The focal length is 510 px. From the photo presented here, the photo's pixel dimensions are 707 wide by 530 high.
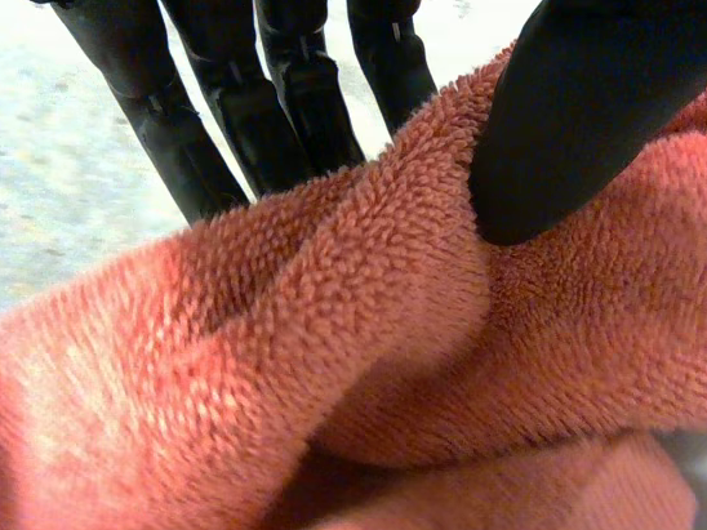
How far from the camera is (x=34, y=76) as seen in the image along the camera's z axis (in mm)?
415

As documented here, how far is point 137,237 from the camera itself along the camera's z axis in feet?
1.464

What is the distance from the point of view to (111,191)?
438 millimetres

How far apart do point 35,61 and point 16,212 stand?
0.411 ft

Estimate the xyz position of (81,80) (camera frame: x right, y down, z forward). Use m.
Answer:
(-0.230, -0.157, 0.429)

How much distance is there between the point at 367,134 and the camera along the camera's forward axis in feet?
1.745

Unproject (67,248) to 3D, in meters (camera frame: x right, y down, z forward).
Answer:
(-0.238, -0.014, 0.426)

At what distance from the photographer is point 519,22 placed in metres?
0.607

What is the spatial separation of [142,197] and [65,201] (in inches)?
2.36

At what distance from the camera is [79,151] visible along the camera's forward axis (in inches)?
16.88

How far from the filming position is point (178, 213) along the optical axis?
1.507 ft

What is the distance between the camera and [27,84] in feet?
1.357
